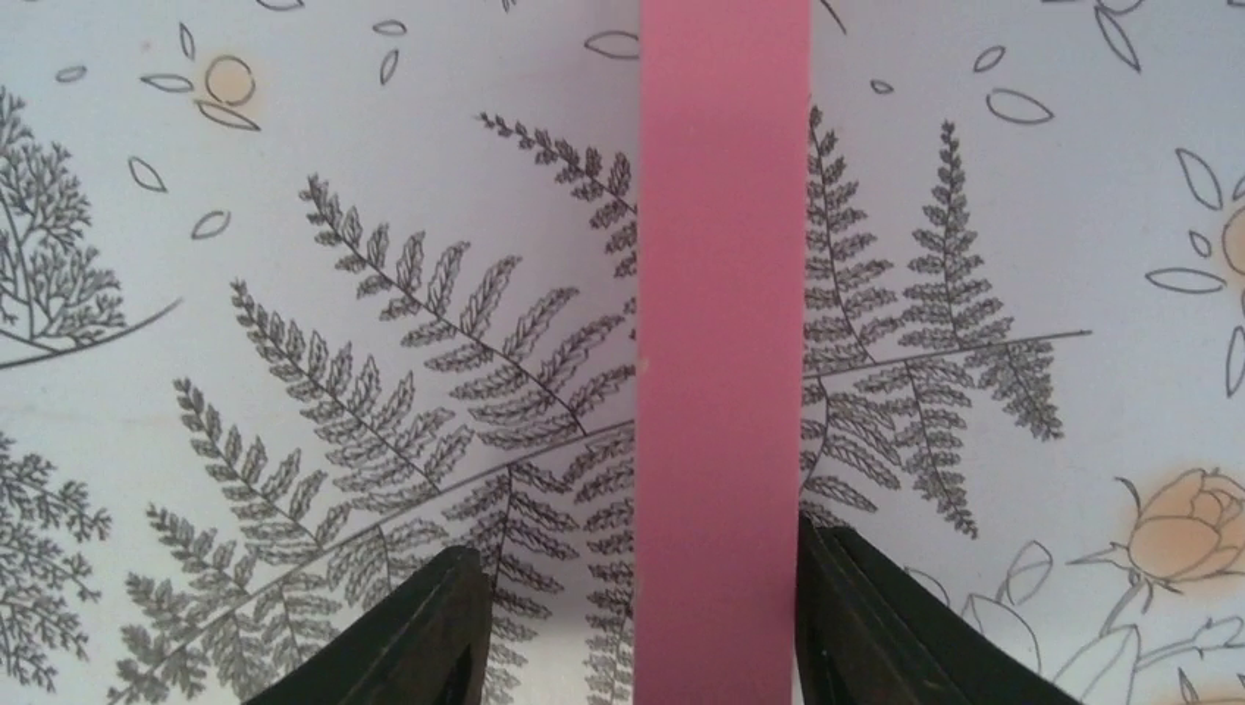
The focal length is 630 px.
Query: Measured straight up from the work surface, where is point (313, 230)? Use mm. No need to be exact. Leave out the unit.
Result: 0
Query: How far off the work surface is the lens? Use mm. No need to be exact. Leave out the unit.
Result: 95
